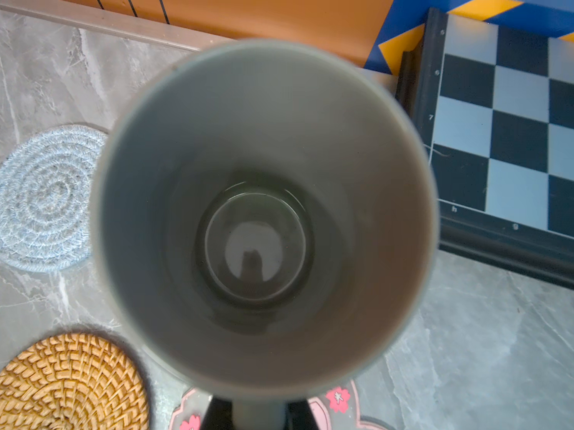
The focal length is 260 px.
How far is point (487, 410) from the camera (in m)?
0.163
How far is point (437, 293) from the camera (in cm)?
18.0
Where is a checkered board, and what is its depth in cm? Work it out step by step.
Pixel: (534, 131)
Edge pixels: (500, 264), (554, 38)
Span in pixels = √((554 − 500)² + (264 − 38)²) = 232 px
Physical span ≈ 15.9 cm
Depth = focal length × physical span ÷ span in pixels = 260 × 15.9 ÷ 232 = 17.8 cm
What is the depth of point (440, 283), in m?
0.182
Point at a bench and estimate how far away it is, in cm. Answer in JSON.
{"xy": [498, 359], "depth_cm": 17.0}
